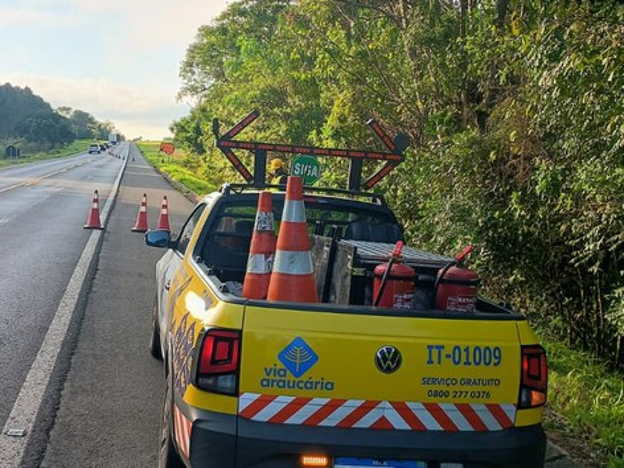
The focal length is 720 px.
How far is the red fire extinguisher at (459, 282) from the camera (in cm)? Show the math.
Edge pixels: (466, 245), (462, 311)
True size ≈ 31.9 cm
Size in the image = √((466 − 462)² + (311 − 245)²) = 66 px
Depth = focal length × true size ÷ size in the image = 720 × 31.9 ÷ 66 = 348.0 cm
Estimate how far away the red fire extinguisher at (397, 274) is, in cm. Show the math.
Edge pixels: (398, 241), (393, 308)
True size ≈ 32.2 cm
Size in the image = √((398 − 393)² + (308 − 241)²) = 67 px
Depth = focal length × true size ÷ size in the image = 720 × 32.2 ÷ 67 = 346.0 cm
